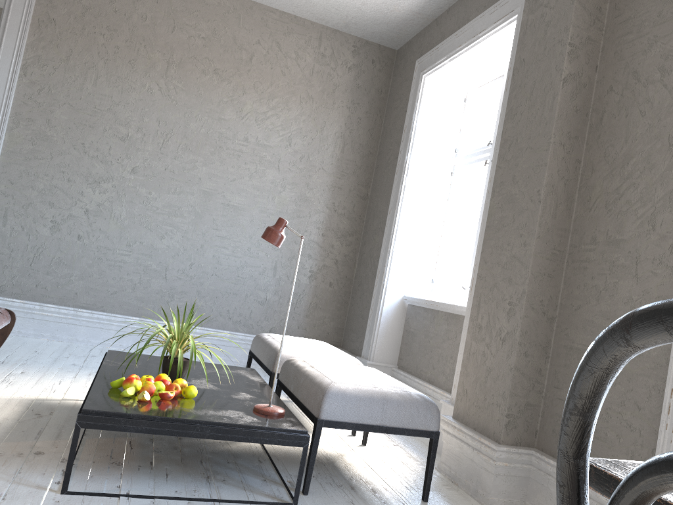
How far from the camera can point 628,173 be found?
257 cm

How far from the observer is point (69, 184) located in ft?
15.9

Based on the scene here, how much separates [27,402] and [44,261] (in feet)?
7.02

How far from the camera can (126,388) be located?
7.55 feet

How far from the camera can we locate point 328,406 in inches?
96.3

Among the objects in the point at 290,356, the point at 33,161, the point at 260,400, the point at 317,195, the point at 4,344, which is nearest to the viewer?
the point at 260,400

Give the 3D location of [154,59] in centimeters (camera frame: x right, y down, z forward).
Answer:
(-180, -168, 507)

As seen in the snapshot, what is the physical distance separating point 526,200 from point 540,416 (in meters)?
1.05

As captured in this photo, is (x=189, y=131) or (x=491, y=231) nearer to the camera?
(x=491, y=231)

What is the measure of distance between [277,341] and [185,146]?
233 cm

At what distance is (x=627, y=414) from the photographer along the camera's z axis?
2.32 meters

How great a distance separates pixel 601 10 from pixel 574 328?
62.5 inches

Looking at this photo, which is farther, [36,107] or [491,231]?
[36,107]

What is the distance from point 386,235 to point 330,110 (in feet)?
4.72

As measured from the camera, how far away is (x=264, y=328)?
213 inches

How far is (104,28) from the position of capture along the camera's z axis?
194 inches

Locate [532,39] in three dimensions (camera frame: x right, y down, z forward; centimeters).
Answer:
(93, -115, 315)

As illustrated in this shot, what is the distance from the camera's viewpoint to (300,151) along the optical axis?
5505 mm

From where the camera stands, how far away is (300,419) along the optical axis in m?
3.70

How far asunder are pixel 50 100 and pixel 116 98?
19.6 inches

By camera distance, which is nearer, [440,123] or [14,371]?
[14,371]

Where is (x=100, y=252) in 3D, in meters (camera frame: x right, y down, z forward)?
(-2.21, 0.00, 4.93)

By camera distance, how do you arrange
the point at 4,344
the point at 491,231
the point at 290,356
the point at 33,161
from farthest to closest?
1. the point at 33,161
2. the point at 4,344
3. the point at 290,356
4. the point at 491,231
